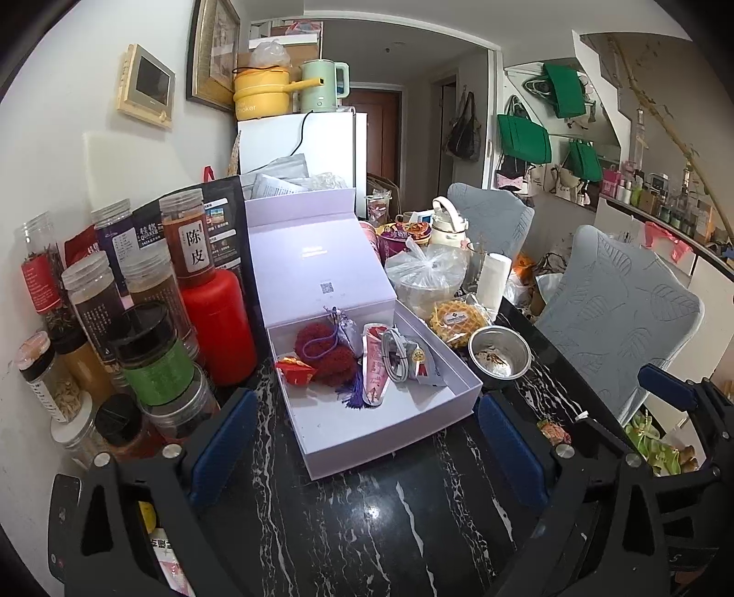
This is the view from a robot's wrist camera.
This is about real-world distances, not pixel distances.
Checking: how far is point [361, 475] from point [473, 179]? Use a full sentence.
Measured in 3D, the distance from point [361, 475] to point [473, 179] is 224.5 cm.
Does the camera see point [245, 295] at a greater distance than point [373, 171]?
No
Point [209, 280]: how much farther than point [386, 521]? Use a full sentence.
Compared with point [386, 521], point [209, 280] is farther from the lens by 9.7 cm.
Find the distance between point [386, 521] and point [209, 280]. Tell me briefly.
The distance separating point [386, 521] and point [209, 280] is roughly 34.7 cm.
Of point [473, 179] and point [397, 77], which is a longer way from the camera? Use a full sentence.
Of point [473, 179] and point [397, 77], the one farther from the camera is point [397, 77].
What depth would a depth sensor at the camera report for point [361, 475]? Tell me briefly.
Point [361, 475] lies at roughly 27.3 cm from the camera.
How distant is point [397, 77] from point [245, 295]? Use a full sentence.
The segment joining point [245, 295] and point [397, 77] has a length of 358.1 cm.
